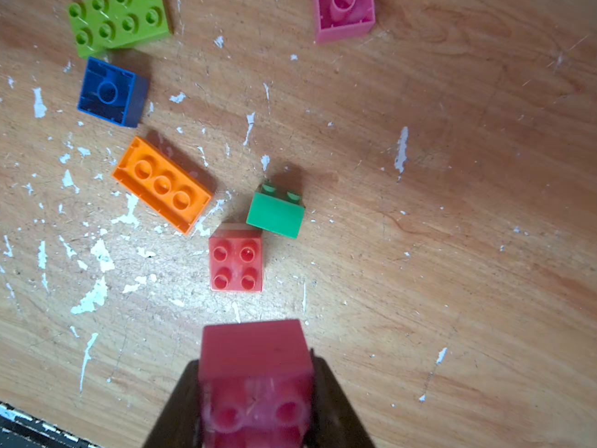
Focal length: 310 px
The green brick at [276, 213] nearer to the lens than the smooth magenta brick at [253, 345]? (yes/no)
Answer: No.
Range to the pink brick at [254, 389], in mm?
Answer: Approximately 83 millimeters.
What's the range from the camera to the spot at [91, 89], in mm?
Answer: Approximately 176 millimeters.
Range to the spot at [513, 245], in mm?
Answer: Approximately 232 millimeters.
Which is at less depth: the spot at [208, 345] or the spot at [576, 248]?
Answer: The spot at [208, 345].
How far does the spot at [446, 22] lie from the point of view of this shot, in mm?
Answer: Approximately 200 millimeters.
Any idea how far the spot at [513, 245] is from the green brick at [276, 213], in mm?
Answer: Approximately 165 millimeters.
